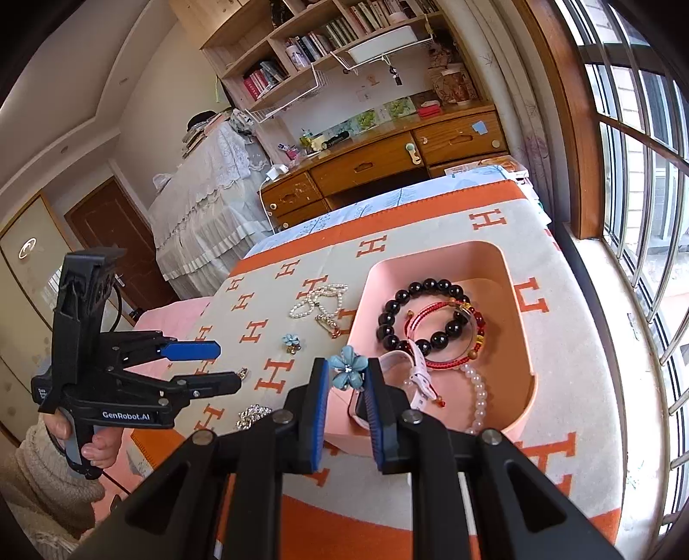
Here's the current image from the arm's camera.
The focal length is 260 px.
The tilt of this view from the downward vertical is 59 degrees.
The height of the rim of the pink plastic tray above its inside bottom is 44 mm.
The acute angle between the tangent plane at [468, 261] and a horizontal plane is 88 degrees.
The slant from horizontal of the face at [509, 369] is 9 degrees.
